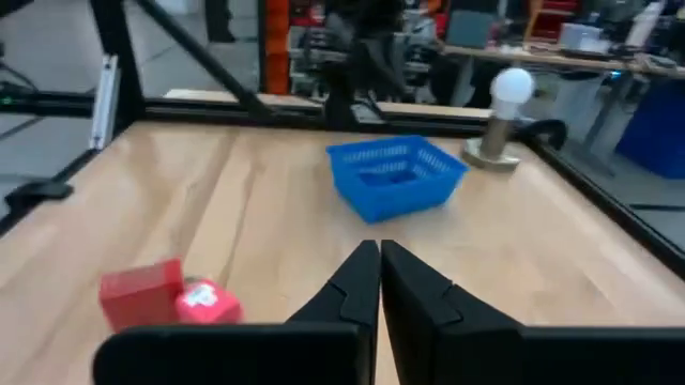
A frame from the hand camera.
i need the depth for pixel (x=48, y=311)
A rough figure will do.
=> 28 centimeters
From the camera's point of view, which is nearer: pixel (x=664, y=220) or pixel (x=376, y=304)?
=> Pixel (x=376, y=304)
Which has the larger depth value, pixel (x=486, y=201) or pixel (x=345, y=301)?
=> Pixel (x=486, y=201)
Is pixel (x=663, y=36) nearer to the point the photo was taken from than pixel (x=161, y=322)?
=> No
Quick check: how far is pixel (x=663, y=36) from pixel (x=48, y=311)? A rough figure will do.
=> 365 centimeters
